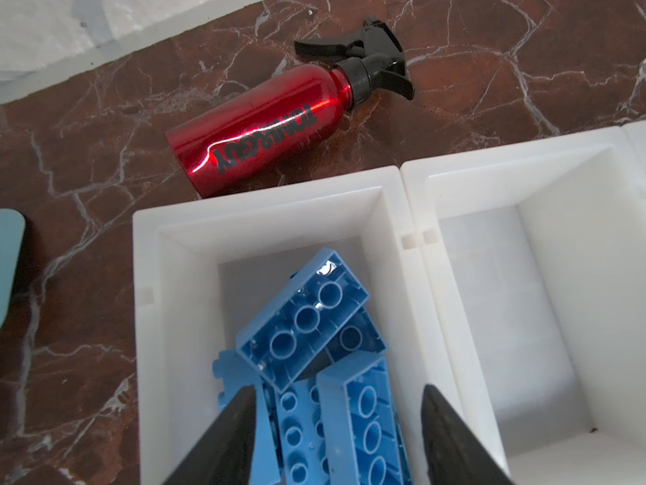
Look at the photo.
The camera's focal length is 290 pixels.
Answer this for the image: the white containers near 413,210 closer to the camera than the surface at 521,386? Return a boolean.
true
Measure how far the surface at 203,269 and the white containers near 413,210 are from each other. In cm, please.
about 12.0 cm
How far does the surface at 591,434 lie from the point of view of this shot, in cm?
about 17.7 cm
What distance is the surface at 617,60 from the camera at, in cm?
about 25.0 cm
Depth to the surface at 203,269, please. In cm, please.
about 17.4 cm
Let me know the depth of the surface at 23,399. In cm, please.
about 18.7 cm
